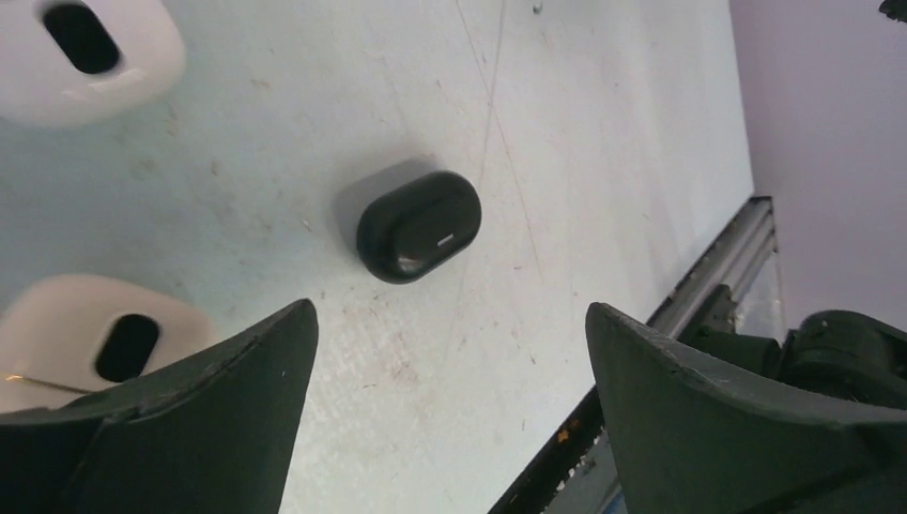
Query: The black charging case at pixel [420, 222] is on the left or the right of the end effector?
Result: Left
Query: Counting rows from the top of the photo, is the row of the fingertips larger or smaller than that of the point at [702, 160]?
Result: Larger
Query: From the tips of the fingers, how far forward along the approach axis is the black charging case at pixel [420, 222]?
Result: 5.4 centimeters
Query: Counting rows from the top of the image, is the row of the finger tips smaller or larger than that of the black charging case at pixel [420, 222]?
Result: Larger
